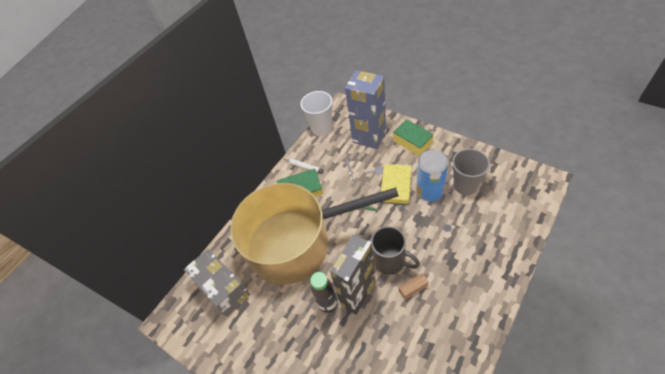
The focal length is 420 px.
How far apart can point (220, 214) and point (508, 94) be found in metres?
1.805

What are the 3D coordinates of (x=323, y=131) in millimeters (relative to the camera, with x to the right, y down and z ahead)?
(-26, -153, 1156)

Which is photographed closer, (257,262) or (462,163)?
(257,262)

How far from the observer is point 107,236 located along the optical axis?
46.37 inches

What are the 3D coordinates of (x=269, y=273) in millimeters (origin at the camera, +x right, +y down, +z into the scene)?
(-134, 183, 882)

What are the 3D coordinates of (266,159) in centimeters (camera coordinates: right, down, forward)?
(-26.8, -11.1, 170.6)

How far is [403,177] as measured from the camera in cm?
102.6

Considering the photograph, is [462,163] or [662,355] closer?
[462,163]

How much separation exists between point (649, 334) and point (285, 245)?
5.095 feet

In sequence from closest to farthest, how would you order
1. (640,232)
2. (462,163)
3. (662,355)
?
(462,163), (662,355), (640,232)

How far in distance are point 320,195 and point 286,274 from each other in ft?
0.810

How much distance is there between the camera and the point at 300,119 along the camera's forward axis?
8.331 ft

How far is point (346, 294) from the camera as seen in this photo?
79.5 cm

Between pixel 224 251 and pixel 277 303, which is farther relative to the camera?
pixel 224 251

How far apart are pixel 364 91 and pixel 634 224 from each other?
163.5 centimetres

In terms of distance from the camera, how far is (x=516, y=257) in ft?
2.951

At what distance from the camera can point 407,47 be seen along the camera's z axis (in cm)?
279.8

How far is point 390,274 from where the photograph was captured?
91.1cm

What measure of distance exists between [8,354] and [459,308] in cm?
210.8

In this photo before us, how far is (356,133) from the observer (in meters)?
1.103

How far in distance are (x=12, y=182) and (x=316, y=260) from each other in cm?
68.2

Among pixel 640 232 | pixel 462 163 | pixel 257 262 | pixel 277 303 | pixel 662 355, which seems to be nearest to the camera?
pixel 257 262

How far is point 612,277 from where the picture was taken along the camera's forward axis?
1766 mm
